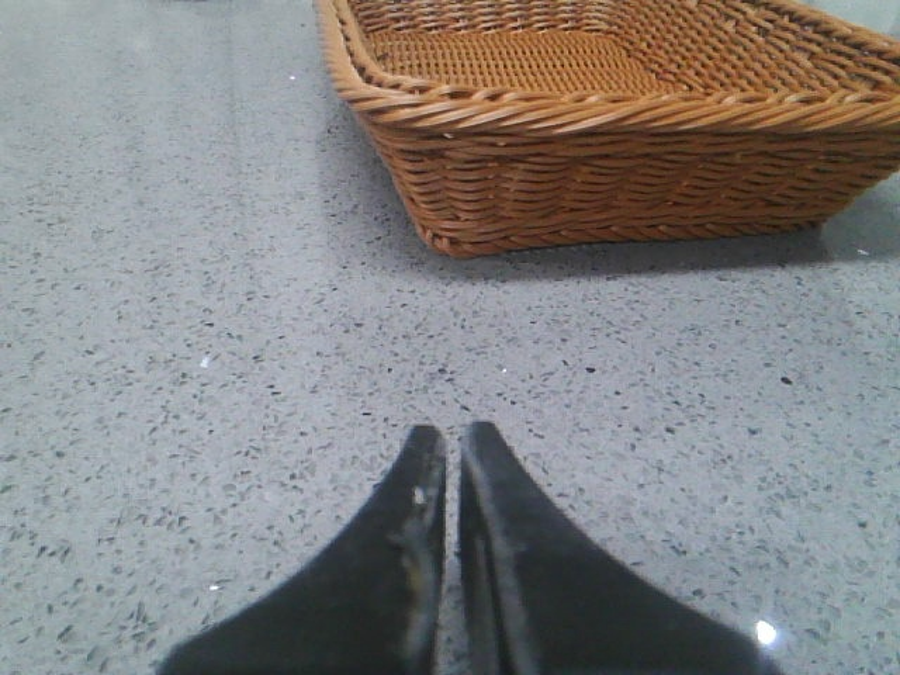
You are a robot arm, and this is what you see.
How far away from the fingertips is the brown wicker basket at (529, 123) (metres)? 0.123
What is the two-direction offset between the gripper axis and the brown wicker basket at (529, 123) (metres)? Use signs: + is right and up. 0.025, 0.052
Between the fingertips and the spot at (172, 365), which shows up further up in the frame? the spot at (172, 365)
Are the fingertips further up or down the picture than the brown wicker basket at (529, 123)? down
